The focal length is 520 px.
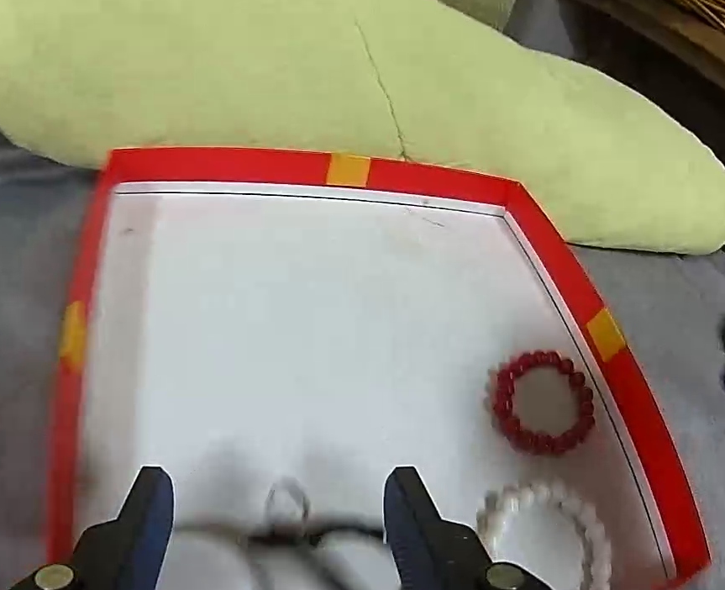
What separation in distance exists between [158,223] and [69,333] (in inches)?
3.98

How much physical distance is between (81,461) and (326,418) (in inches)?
3.87

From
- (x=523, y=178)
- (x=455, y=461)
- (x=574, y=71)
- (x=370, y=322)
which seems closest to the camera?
(x=455, y=461)

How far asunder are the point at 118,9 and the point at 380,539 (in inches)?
10.92

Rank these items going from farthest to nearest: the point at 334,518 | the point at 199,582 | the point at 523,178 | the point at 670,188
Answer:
the point at 670,188
the point at 523,178
the point at 334,518
the point at 199,582

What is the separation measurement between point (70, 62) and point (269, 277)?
6.20 inches

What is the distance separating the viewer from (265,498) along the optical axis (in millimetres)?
175

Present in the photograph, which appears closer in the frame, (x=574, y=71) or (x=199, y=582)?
(x=199, y=582)

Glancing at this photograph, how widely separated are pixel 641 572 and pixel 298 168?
0.282 meters

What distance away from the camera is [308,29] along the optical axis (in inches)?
10.29

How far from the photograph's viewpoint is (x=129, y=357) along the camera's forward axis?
0.199 m

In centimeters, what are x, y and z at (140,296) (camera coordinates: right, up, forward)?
(-10.1, 0.1, 22.2)

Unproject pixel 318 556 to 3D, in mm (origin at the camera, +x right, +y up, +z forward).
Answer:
(-13, -92, 165)

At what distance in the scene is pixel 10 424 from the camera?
6.54 inches

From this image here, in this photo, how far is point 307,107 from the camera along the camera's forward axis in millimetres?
279

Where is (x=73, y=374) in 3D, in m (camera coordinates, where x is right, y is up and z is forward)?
(-0.106, -0.028, 0.167)

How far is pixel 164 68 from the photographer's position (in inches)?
9.47

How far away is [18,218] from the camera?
25.1 centimetres

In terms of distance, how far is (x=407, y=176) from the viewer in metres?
0.317

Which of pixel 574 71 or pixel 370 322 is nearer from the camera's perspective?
pixel 370 322

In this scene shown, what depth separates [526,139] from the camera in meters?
0.333

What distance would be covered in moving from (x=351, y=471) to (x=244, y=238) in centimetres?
13.5

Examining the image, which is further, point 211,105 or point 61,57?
point 211,105
